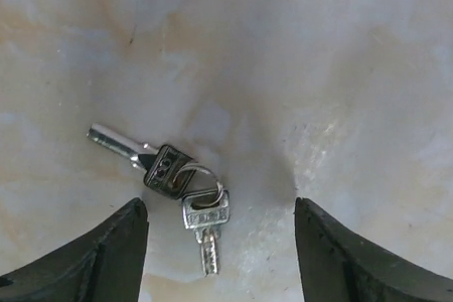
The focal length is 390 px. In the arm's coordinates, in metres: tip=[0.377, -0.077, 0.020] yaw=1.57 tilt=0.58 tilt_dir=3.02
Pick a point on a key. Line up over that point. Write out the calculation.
Key: at (161, 163)
Spot straight below the gripper: (221, 205)
Gap right in the image ≈ -0.022 m
Gap up in the image ≈ 0.018 m
Image right, in the arm's axes = (cos(yaw), sin(yaw)) = (cos(1.57), sin(1.57)) = (0.001, 1.000)
Image up, in the arm's axes = (-sin(yaw), cos(yaw)) = (-1.000, 0.001)
Move = gap right · image right + gap up · image up = -0.022 · (0.001, 1.000) + 0.018 · (-1.000, 0.001) = (-0.018, -0.022) m
Goal = tip + move = (0.377, -0.077) + (-0.018, -0.022) = (0.359, -0.099) m
Distance to move = √((-0.018)² + (-0.022)²) = 0.028 m
Lined up before the move (within 0.02 m)? 0.028 ≥ 0.02, so no
